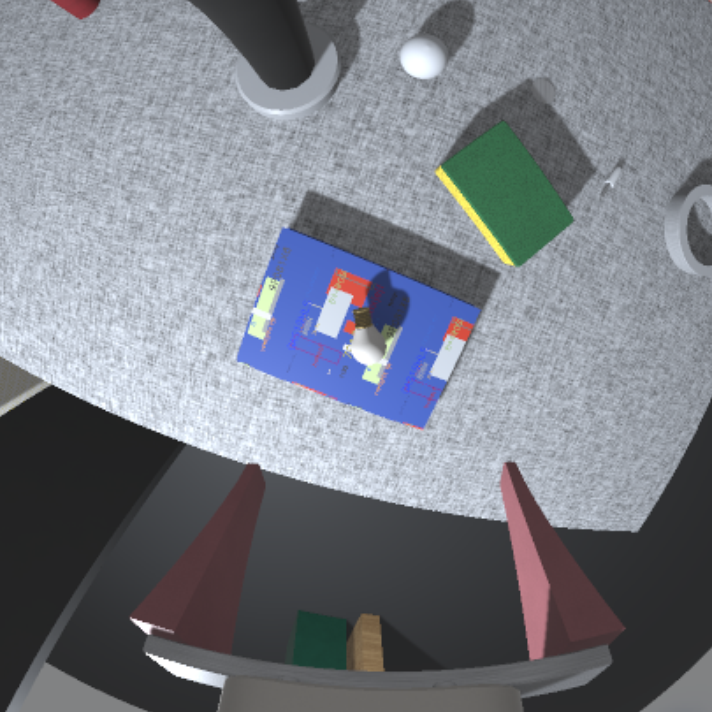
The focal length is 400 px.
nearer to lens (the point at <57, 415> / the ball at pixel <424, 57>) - the ball at pixel <424, 57>
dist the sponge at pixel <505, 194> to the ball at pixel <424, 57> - 12.7 cm
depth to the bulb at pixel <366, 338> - 30.5 cm
